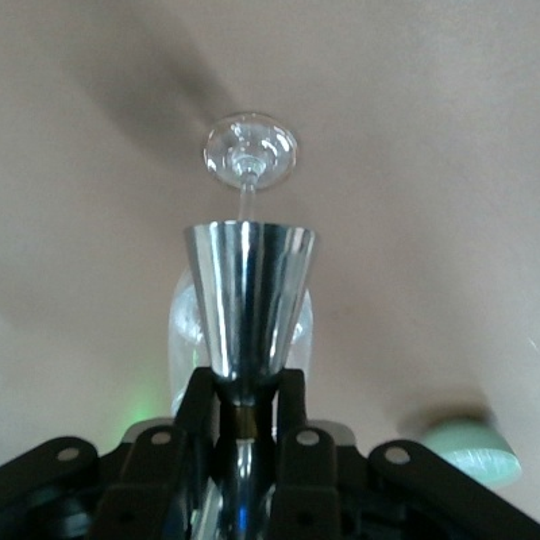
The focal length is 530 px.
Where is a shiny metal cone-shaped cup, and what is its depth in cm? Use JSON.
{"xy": [250, 266], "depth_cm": 13.4}
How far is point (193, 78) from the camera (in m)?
0.34
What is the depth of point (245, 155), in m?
0.38
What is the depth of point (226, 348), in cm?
14.0
